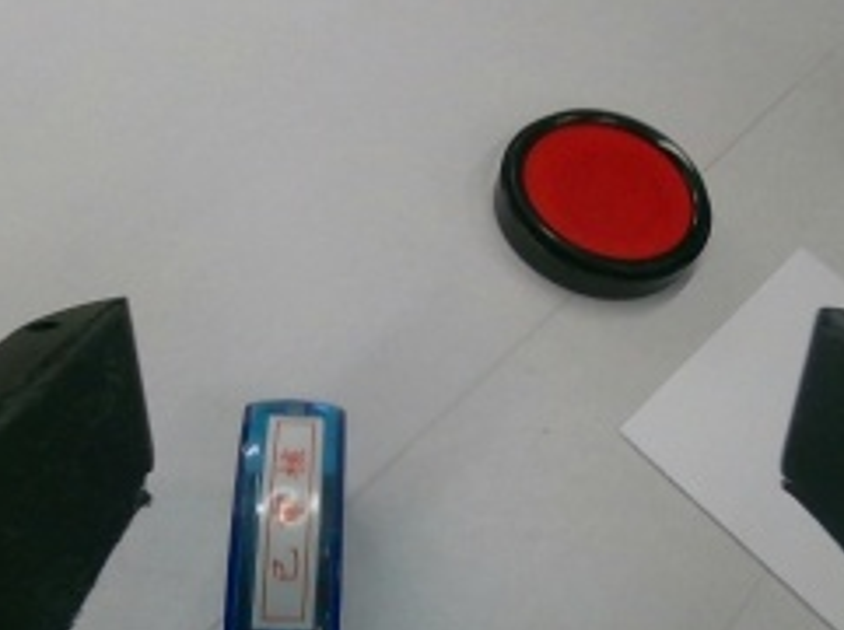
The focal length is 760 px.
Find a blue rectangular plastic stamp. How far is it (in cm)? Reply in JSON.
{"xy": [285, 565], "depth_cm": 12.9}
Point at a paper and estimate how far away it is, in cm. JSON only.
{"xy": [709, 428], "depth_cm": 21.7}
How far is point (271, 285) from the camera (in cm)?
21.7
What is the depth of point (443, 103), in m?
0.261
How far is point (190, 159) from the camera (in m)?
0.233
